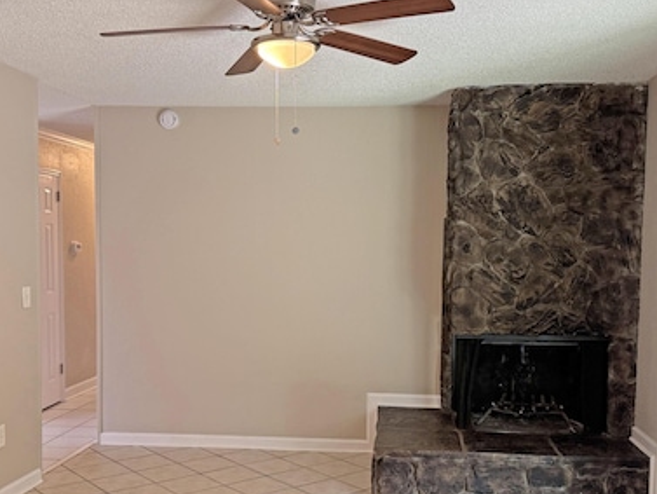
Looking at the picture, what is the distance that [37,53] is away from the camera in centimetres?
369

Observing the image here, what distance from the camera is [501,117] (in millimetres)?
4264

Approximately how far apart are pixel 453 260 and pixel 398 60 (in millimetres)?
1873

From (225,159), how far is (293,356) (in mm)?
1486

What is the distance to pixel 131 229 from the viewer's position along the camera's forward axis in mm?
5101

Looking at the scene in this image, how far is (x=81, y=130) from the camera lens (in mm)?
6061

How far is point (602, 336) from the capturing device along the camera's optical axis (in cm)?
406

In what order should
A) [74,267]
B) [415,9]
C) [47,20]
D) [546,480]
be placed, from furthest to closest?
[74,267] > [546,480] > [47,20] > [415,9]

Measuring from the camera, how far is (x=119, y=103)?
5014 millimetres

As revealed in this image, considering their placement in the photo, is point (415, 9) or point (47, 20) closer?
point (415, 9)

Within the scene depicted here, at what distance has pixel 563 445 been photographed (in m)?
3.86

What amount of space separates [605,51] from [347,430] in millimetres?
2972

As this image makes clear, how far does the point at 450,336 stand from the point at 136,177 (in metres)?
2.50

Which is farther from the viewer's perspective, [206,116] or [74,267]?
[74,267]

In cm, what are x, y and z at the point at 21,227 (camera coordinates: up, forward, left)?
(10, 412, 177)

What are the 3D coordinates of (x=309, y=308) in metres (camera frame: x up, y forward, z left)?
(-0.44, 4.96, 0.13)

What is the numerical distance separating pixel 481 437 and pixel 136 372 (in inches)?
100

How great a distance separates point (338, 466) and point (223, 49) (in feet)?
8.91

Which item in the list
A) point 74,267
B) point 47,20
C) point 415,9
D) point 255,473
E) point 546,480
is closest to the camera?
point 415,9

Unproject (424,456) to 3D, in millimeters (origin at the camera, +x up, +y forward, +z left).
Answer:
(-1179, 3824, -541)

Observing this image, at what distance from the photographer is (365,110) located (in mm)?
4910

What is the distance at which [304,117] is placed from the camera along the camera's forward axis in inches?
196

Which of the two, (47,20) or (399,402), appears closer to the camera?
(47,20)
